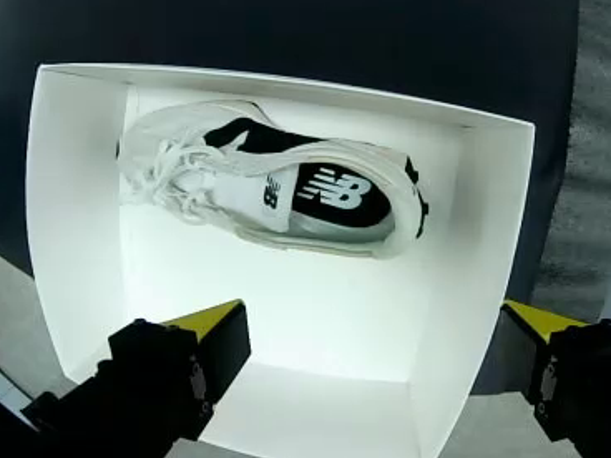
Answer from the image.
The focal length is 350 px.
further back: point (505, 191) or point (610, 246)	point (610, 246)
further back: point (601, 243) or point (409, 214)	point (601, 243)
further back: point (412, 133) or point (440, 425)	point (412, 133)
